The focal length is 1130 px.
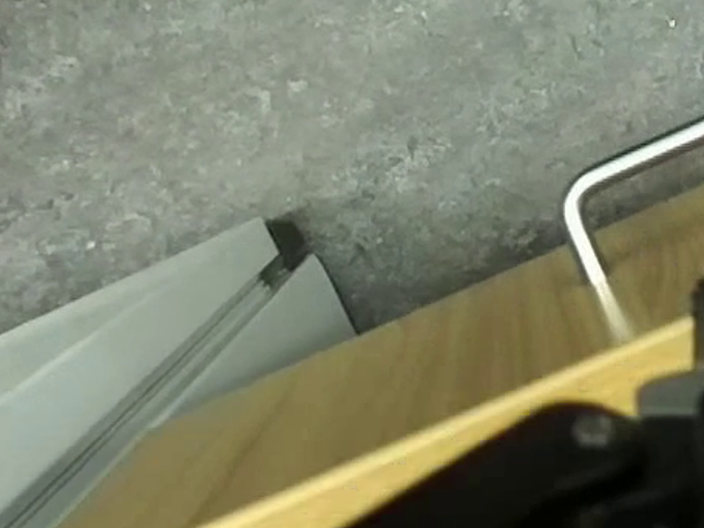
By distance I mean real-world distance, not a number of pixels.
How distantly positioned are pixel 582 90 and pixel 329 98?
24.4cm

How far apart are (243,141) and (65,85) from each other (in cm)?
17.8

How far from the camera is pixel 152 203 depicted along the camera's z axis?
1150mm

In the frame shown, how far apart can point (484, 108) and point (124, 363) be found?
55.5cm

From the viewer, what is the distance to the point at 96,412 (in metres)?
0.569

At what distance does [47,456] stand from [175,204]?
0.650m

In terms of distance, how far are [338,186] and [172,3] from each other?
0.234m

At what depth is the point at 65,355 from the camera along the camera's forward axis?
579 mm

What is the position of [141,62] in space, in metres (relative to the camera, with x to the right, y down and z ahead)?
(-0.198, -0.195, 1.127)

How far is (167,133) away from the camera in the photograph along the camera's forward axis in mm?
1135

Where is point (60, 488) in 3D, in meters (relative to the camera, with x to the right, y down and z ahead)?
(-0.120, 0.094, 0.511)

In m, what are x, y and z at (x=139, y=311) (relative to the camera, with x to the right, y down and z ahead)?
(-0.118, 0.026, 0.675)

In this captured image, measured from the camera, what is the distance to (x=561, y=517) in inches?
4.29

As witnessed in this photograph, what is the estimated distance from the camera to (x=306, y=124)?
3.645ft

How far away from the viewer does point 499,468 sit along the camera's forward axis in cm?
11.4

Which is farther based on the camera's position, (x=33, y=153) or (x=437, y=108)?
(x=33, y=153)

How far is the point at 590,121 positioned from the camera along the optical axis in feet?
3.492

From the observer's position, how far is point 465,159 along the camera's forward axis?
109.1 centimetres

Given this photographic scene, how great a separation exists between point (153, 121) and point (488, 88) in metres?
0.326
